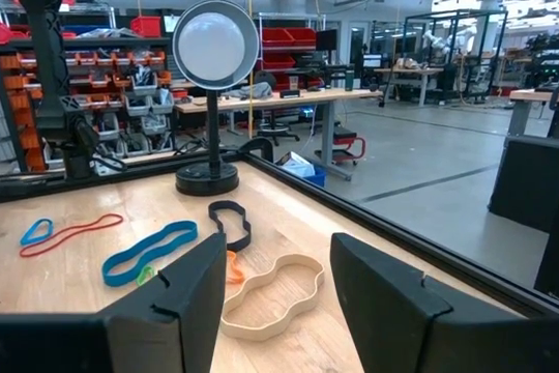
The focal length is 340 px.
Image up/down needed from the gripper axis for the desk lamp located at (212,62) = up
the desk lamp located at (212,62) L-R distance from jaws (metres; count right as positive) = -0.058
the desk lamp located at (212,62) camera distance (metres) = 0.489
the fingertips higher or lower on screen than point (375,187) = lower
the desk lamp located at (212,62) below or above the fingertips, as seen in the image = above
